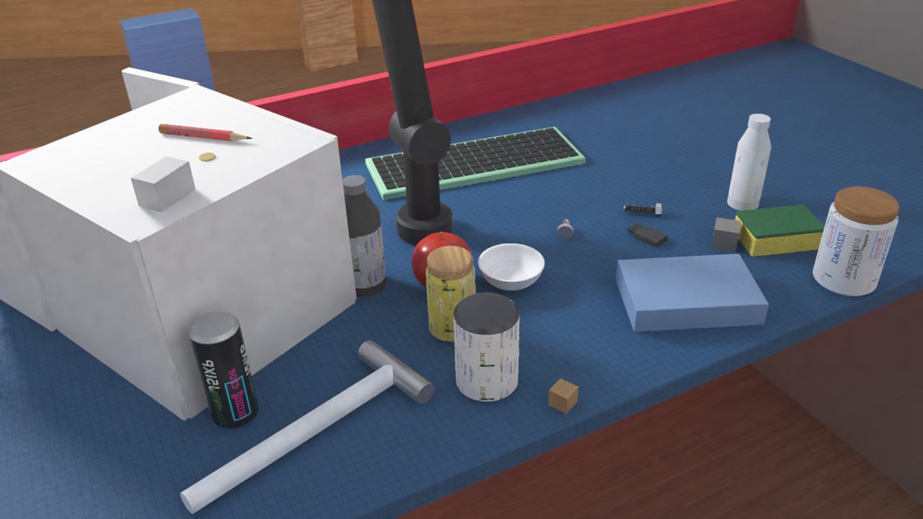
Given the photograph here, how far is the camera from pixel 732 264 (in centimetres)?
111.3

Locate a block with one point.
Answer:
[563, 396]

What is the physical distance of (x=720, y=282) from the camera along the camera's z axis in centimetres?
108.0

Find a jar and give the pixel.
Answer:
(448, 287)

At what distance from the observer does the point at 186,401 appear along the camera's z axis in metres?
0.93

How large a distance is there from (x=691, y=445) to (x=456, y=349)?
4.507 feet

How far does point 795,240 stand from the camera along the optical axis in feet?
3.87

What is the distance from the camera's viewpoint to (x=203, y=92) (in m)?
1.10

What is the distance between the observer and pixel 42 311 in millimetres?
1065

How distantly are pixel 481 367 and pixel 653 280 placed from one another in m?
0.30

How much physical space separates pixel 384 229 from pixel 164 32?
1455mm

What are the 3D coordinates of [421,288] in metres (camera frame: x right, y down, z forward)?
(-0.055, 0.040, 1.143)

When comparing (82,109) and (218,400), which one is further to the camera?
(82,109)

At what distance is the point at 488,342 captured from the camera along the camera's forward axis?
0.90 metres

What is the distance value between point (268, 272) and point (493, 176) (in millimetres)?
522

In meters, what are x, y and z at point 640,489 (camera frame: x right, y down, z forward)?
(0.436, 0.561, 2.009)

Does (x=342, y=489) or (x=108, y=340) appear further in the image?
(x=108, y=340)

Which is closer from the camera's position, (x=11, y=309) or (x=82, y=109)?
(x=11, y=309)

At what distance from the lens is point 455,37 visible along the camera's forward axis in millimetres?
4516
